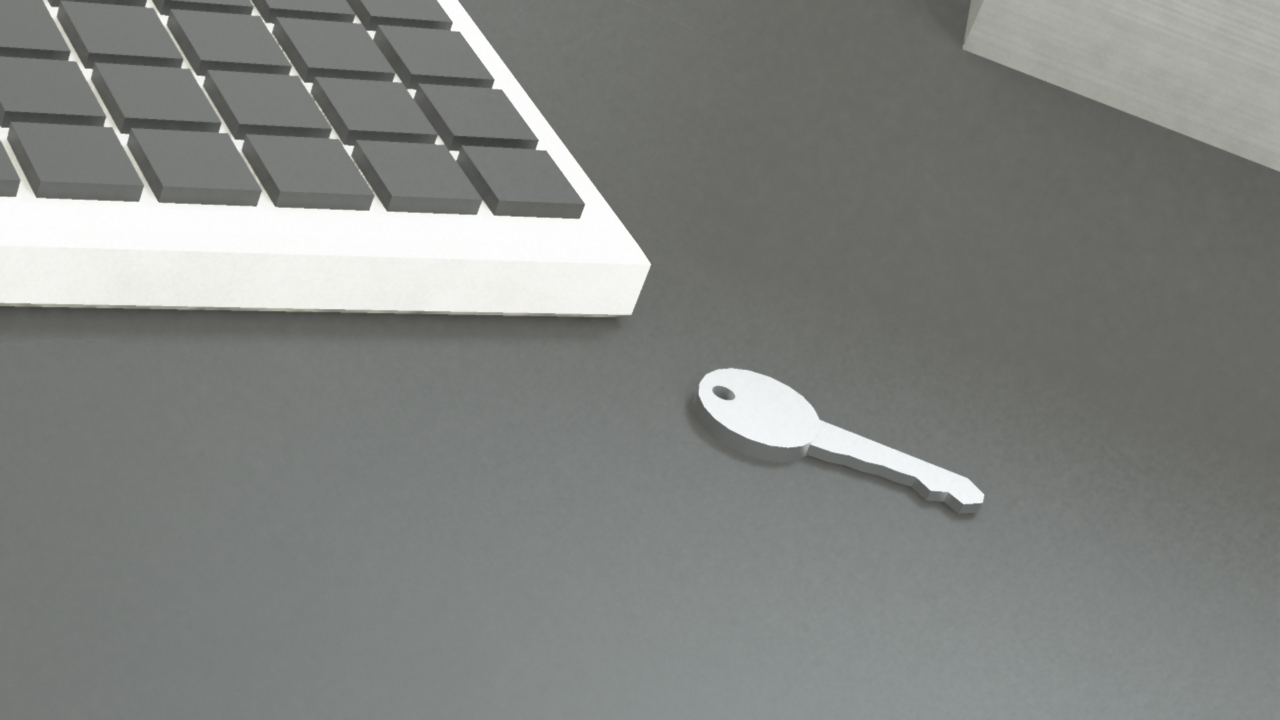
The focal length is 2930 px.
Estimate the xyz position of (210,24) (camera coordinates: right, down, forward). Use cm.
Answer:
(-7.1, -5.5, 48.2)

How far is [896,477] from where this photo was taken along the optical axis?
465mm

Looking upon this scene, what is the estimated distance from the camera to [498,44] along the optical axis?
1.805ft

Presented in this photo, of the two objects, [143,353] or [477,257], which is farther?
[477,257]

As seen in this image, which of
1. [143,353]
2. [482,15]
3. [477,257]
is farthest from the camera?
[482,15]

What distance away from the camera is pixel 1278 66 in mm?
612

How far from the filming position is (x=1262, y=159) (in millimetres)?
622

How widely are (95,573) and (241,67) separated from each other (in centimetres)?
12.0

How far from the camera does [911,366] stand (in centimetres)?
50.0

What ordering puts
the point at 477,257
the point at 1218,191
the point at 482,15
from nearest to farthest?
the point at 477,257 < the point at 482,15 < the point at 1218,191

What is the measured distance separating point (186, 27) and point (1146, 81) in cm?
22.9

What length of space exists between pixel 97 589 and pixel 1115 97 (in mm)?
308

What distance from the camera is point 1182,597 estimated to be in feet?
1.53

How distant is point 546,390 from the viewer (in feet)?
1.49

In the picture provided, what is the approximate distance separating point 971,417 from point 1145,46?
0.15m

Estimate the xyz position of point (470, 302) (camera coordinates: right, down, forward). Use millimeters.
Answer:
(-27, -9, 462)

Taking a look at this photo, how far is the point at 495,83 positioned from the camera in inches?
19.88

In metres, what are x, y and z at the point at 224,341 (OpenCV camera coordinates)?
(-0.062, -0.003, 0.437)

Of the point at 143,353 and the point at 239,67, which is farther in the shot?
the point at 239,67

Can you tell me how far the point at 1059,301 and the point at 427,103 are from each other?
128 millimetres

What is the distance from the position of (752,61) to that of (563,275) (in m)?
0.13

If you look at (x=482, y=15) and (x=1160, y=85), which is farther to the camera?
(x=1160, y=85)

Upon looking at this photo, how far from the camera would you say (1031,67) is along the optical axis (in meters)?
0.62
